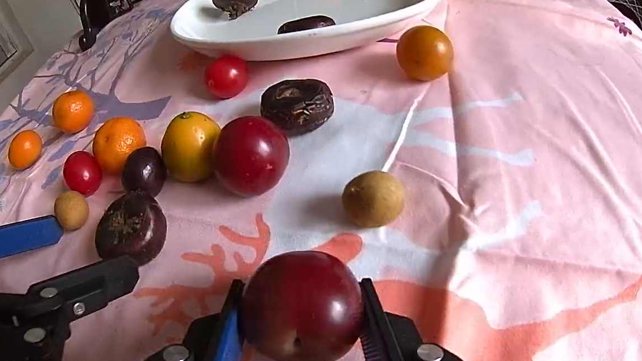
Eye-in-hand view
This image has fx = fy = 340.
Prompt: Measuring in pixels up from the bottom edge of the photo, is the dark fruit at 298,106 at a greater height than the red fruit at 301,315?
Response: yes

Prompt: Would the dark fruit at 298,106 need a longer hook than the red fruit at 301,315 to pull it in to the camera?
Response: yes

